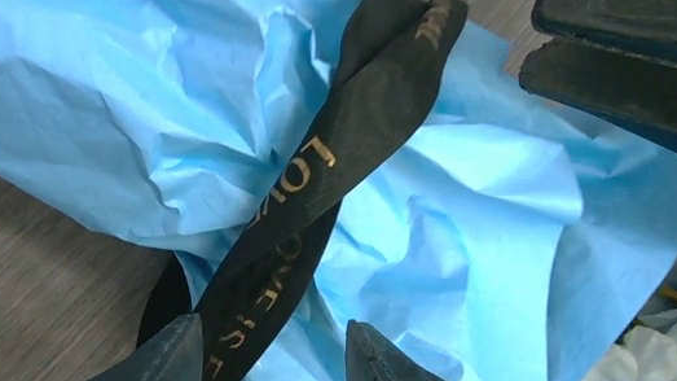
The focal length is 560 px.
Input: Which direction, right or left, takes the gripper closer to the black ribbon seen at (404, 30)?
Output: right
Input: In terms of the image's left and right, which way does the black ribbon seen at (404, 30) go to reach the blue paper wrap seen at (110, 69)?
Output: left
